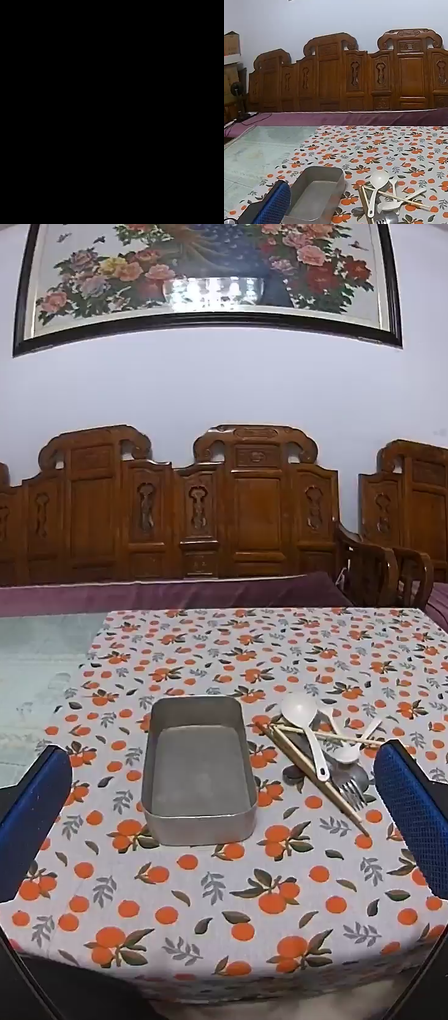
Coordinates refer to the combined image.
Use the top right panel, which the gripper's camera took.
The Euclidean distance from point (238, 128) to the metal spoon at (392, 220) measures 1.61 m.
The z-distance from the camera to the orange-print tablecloth at (436, 162) is 0.57 m.
Between the carved wooden sofa at (352, 82) and the orange-print tablecloth at (436, 162), the distance is 1.18 m.
Point (366, 128) and the empty rectangular metal tin at (316, 203) sit about 0.52 m from each other.
Seen from the camera, of the metal spoon at (392, 220) and the carved wooden sofa at (352, 82) the further one is the carved wooden sofa.
Checking the empty rectangular metal tin at (316, 203) against point (366, 128), the farther from the camera turns out to be point (366, 128).
